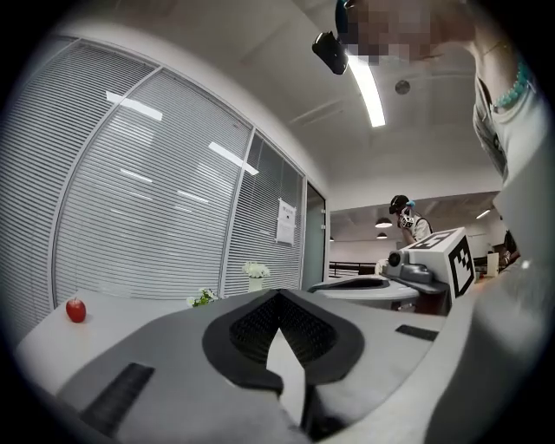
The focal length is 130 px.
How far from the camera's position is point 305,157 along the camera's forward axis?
2.222 meters

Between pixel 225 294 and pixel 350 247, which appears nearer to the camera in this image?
pixel 225 294

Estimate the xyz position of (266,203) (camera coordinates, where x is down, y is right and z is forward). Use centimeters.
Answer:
(-21.9, -13.3, 136.7)

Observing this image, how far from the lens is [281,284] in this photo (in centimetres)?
140.6

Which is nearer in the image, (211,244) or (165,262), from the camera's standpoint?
(165,262)

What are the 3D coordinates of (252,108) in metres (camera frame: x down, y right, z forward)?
(-1.425, -0.326, 1.289)

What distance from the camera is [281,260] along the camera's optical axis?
57.21 inches

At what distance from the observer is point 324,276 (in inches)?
95.54

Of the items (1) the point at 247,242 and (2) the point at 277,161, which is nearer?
(1) the point at 247,242

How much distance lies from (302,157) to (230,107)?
141.8cm

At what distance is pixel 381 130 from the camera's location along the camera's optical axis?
2.014 metres

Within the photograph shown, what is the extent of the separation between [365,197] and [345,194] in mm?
446

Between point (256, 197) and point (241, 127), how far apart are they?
2.571ft

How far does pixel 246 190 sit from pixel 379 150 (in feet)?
10.753

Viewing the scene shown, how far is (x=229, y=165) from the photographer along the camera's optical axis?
1.040 meters

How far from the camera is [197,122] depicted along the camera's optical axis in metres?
0.807

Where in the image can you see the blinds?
(147,218)

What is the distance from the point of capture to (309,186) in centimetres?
230.3
